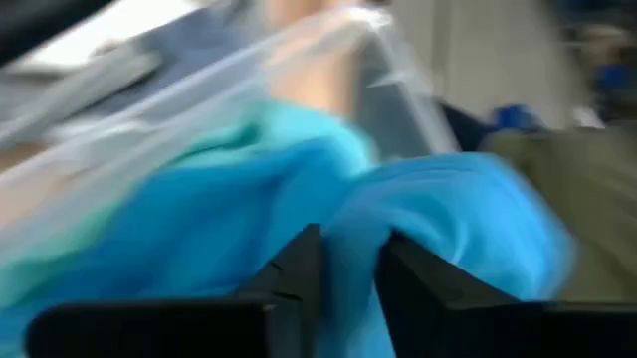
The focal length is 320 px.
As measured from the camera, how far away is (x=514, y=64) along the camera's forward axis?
3232 mm

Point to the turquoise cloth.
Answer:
(350, 248)

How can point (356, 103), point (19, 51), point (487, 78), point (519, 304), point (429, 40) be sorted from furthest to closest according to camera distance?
point (487, 78), point (429, 40), point (356, 103), point (19, 51), point (519, 304)

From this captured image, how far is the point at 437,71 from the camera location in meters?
2.272

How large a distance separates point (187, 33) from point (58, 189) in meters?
0.156

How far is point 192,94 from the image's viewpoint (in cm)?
26.9

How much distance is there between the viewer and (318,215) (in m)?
0.126

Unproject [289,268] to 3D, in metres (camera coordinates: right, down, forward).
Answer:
(-0.007, 0.019, 0.072)

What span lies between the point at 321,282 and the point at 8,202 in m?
0.211

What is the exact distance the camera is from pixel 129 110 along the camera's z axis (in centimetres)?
23.2

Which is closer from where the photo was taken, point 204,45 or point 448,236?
point 448,236

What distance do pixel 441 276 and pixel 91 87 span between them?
0.257 meters

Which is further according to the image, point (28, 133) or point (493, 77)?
point (493, 77)

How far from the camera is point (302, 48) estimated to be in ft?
1.145

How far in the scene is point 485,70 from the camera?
109.76 inches

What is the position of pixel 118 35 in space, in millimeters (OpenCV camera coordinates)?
(-149, -109, 235)

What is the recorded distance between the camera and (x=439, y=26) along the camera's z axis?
236.5cm

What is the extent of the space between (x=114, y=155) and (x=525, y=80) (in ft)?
13.326
